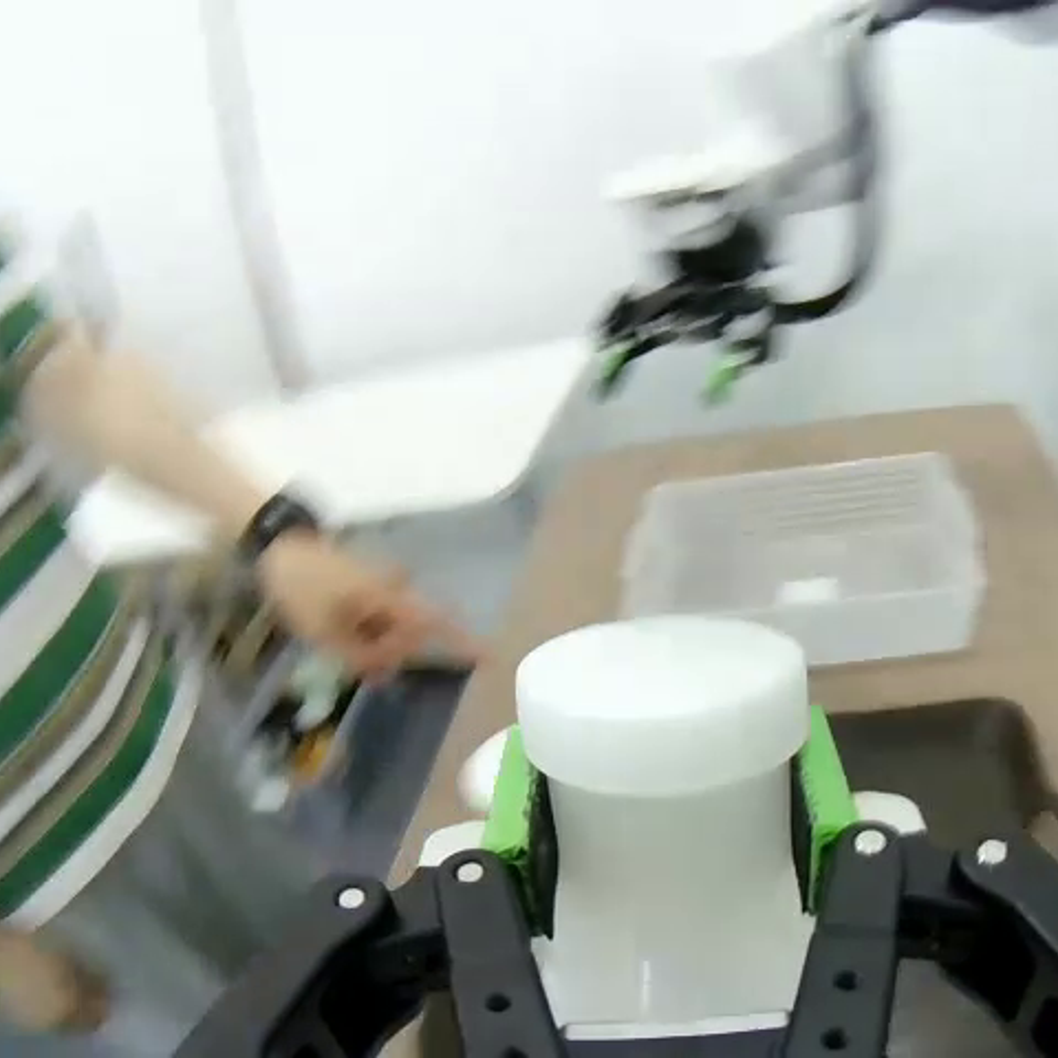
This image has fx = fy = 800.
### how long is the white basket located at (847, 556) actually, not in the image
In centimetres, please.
30 centimetres

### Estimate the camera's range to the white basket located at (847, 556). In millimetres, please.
748 millimetres

